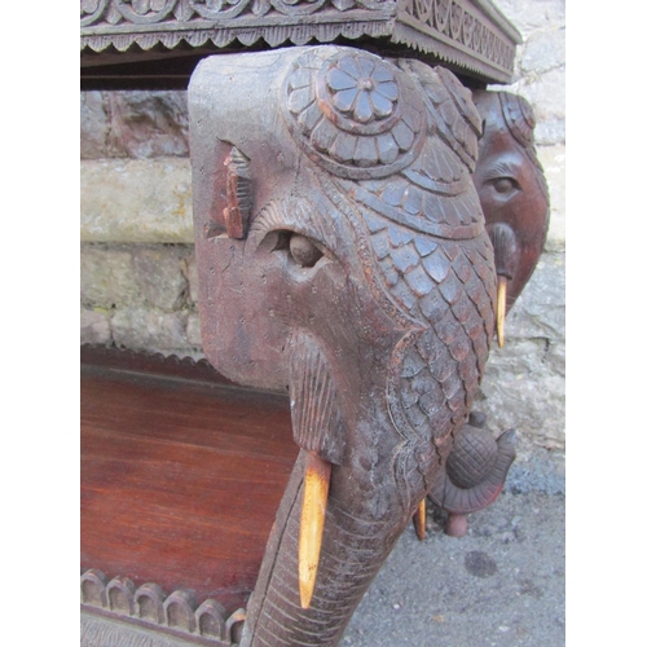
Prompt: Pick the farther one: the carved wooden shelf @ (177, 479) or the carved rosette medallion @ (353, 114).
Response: the carved wooden shelf

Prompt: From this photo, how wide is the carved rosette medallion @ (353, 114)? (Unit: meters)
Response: about 0.087 m

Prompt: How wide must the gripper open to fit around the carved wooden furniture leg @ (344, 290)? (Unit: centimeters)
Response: about 17.4 cm

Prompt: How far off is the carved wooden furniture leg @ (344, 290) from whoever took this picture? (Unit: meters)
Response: about 0.552 m

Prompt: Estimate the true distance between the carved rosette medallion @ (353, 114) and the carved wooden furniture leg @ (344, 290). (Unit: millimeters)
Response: about 101 mm

